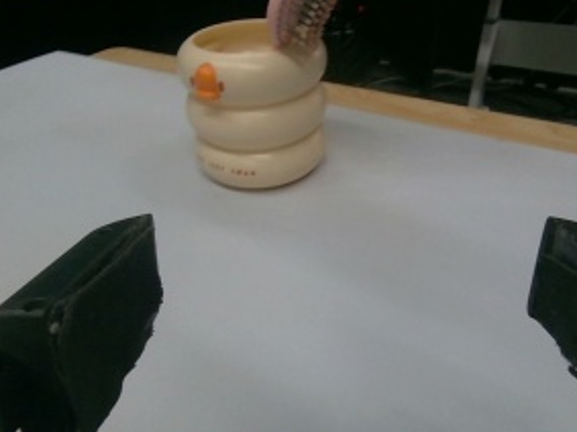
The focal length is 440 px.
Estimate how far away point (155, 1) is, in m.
1.419
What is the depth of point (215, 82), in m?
0.271
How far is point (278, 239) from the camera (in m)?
0.282
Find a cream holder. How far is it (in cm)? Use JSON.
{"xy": [255, 104], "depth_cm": 28.2}
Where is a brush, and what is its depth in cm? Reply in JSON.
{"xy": [306, 7], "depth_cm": 24.8}
